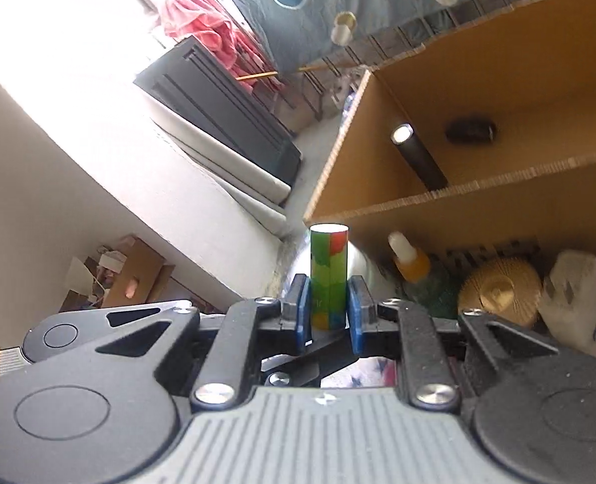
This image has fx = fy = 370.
### Tell me the distance from the viewpoint to point 239,337.
Approx. 3.2 in

### What's the camera's distance to point 77,4?
Approx. 60.4 in

### Is point 553,52 nearer to the camera than point 595,181, or the other way round?
Point 595,181

### How far apart are point 76,161 and point 77,4 in real space, point to point?
Approx. 56.3 in

### Does point 318,102 appear closer to the camera than point 76,161 in this picture? Reply YES or NO.
NO

